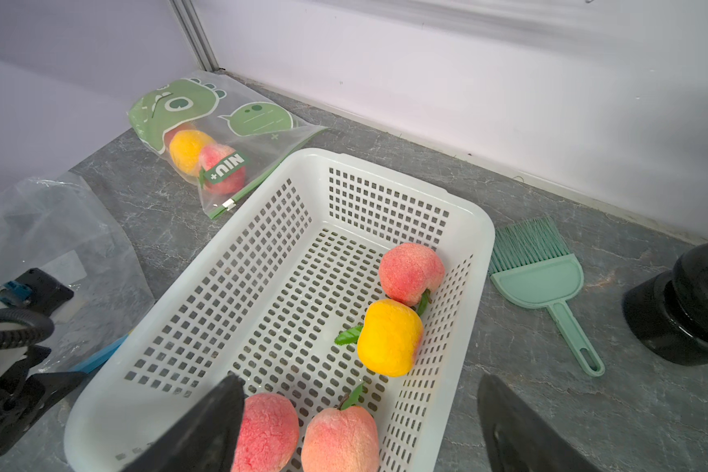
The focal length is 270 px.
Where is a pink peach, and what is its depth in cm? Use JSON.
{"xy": [411, 270], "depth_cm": 30.4}
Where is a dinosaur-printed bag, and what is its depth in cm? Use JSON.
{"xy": [224, 135], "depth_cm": 46.3}
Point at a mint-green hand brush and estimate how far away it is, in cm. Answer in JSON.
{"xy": [536, 273], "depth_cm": 36.5}
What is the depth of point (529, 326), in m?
0.34
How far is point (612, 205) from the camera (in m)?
0.42
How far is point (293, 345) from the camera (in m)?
0.34
